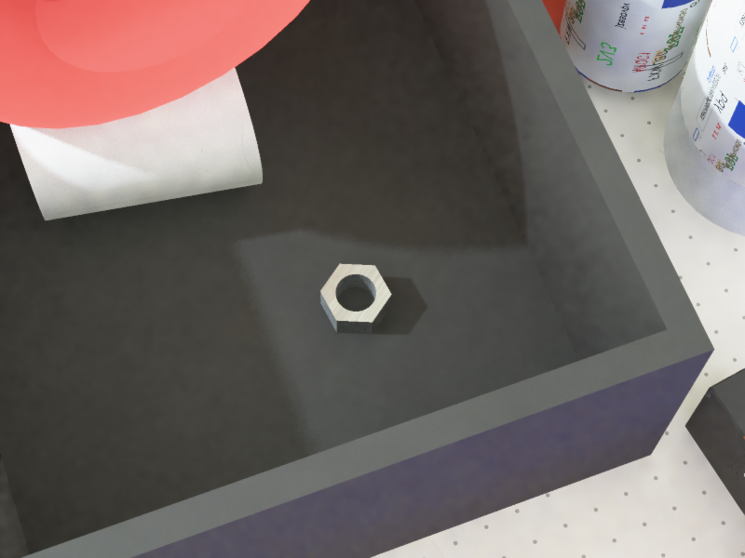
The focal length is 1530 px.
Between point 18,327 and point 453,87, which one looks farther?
point 453,87

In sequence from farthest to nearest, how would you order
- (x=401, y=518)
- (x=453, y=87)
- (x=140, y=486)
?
1. (x=453, y=87)
2. (x=140, y=486)
3. (x=401, y=518)

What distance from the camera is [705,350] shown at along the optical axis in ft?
1.694

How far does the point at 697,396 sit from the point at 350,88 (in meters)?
0.205

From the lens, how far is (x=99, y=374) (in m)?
0.634

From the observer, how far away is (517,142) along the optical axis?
622mm

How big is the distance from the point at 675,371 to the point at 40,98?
0.256 m

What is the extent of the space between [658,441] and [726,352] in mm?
61

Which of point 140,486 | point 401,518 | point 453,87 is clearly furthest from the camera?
point 453,87

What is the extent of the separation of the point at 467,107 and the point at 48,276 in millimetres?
197

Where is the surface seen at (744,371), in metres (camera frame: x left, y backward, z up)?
(-0.143, -0.591, -0.036)

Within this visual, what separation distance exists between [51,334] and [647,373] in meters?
0.260

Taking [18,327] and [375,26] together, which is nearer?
[18,327]

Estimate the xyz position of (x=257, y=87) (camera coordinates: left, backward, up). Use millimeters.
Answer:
(52, -690, 86)

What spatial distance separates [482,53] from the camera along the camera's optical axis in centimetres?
62.8

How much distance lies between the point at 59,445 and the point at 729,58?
30.6cm

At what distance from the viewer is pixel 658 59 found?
2.183 ft

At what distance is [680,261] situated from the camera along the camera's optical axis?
2.175 ft

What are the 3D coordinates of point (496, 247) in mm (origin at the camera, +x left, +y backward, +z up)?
(-53, -660, 13)

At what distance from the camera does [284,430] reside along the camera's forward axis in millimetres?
626

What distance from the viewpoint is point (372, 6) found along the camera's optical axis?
0.709 m

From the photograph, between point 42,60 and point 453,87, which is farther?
point 453,87

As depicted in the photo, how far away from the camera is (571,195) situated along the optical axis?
57.5 cm
